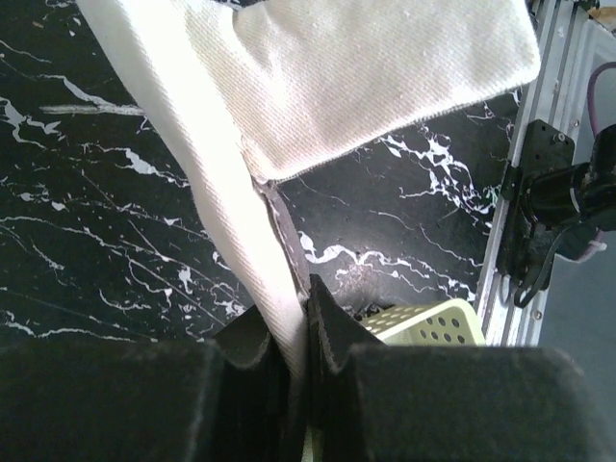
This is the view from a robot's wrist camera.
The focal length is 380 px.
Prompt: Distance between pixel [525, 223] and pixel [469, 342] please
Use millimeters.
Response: 199 mm.

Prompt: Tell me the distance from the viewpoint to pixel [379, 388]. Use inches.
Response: 1.2 in.

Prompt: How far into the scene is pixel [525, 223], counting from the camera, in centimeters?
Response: 42.5 cm.

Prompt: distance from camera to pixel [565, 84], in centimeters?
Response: 48.9 cm.

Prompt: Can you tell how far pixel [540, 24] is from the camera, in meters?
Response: 0.488 m.

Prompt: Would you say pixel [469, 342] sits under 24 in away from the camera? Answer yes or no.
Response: Yes.

